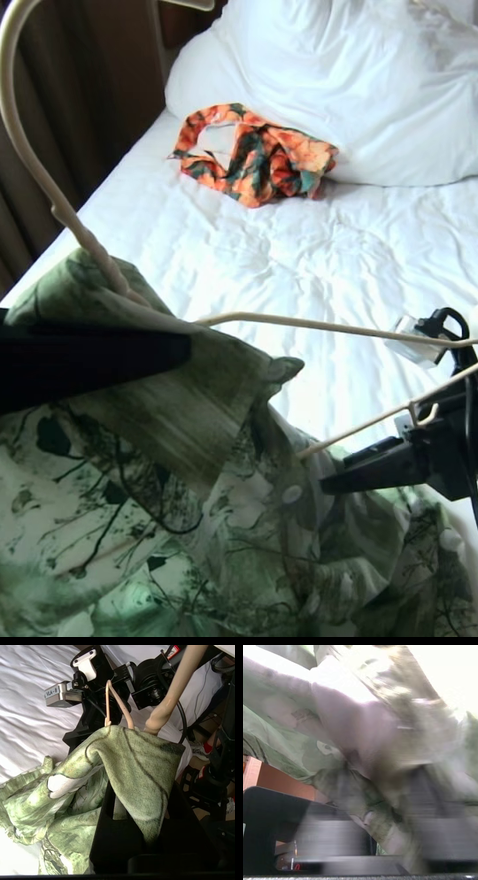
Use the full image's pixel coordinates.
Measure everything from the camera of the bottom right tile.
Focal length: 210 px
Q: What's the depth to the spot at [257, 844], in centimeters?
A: The spot at [257, 844] sits about 24.9 cm away.
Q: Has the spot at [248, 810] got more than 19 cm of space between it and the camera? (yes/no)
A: Yes.
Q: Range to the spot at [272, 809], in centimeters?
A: That's 28.0 cm.
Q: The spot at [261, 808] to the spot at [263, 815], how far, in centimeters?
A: ~1.0 cm
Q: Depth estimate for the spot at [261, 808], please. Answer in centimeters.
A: About 27.0 cm.
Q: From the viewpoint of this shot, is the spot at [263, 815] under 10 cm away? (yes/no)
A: No.
